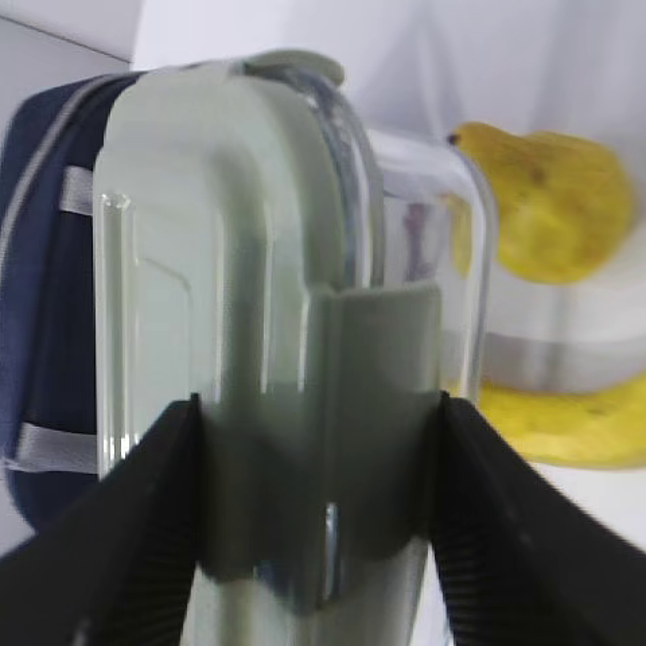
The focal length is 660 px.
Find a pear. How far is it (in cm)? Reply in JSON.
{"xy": [563, 191], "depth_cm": 28.1}
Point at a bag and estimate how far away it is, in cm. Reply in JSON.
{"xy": [30, 319], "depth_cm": 27.4}
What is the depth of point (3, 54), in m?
1.122
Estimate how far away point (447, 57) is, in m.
0.421
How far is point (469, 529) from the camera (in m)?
0.091
